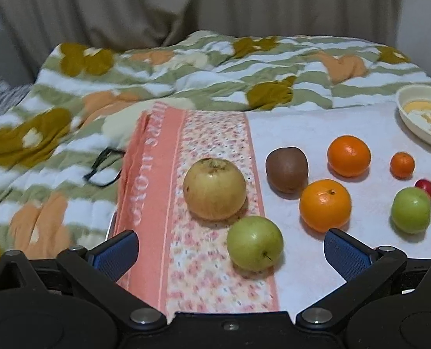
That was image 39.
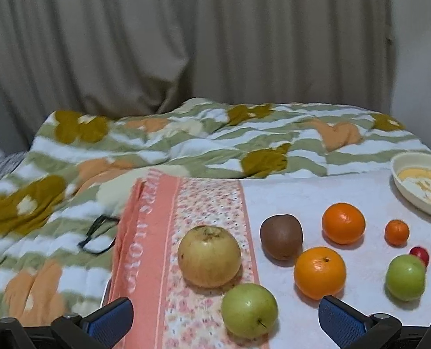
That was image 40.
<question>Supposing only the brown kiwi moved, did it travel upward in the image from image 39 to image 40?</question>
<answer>no</answer>
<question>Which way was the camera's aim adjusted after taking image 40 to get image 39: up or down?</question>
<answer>down</answer>
